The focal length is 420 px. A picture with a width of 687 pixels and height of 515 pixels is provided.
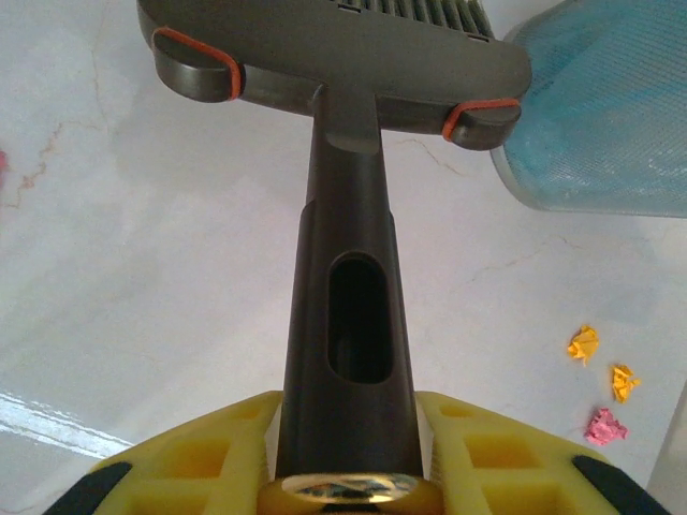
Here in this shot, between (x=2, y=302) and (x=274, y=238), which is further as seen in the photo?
(x=274, y=238)

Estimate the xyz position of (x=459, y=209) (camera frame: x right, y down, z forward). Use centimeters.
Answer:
(11.6, -4.7, 42.3)

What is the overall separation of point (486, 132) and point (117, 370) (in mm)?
267

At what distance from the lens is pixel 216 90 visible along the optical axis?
124 mm

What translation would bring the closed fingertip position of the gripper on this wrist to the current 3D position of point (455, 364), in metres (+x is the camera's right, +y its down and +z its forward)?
(0.114, 0.076, 0.343)

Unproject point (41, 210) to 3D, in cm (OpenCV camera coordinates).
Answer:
(-18.1, -2.8, 25.0)

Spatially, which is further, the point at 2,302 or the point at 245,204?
the point at 245,204

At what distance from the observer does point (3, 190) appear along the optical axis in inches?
9.47

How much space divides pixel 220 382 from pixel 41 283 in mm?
134

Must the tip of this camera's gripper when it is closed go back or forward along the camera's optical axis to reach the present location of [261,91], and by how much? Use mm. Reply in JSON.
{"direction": "forward", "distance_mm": 34}

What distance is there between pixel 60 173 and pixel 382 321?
0.255 metres

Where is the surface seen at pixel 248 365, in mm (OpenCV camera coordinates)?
(-73, 83, 323)

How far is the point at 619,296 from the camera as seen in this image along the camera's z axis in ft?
1.936

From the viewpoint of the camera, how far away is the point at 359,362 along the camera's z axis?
81 mm

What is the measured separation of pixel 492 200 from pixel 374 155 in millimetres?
368

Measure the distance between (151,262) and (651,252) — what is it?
2.233ft

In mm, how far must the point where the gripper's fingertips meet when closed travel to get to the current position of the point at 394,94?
93

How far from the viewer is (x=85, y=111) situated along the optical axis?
0.845 feet

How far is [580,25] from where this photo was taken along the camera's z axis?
1.158ft

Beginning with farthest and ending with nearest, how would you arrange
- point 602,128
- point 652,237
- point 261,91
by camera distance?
1. point 652,237
2. point 602,128
3. point 261,91

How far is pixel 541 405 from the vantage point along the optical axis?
51.7cm

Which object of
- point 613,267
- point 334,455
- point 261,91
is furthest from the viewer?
point 613,267

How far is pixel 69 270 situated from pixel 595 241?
0.577m

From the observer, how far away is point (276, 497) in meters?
0.059

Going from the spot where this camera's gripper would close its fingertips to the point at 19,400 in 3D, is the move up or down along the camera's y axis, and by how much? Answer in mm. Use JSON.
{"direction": "down", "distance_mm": 52}

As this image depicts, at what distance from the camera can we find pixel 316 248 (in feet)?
0.299
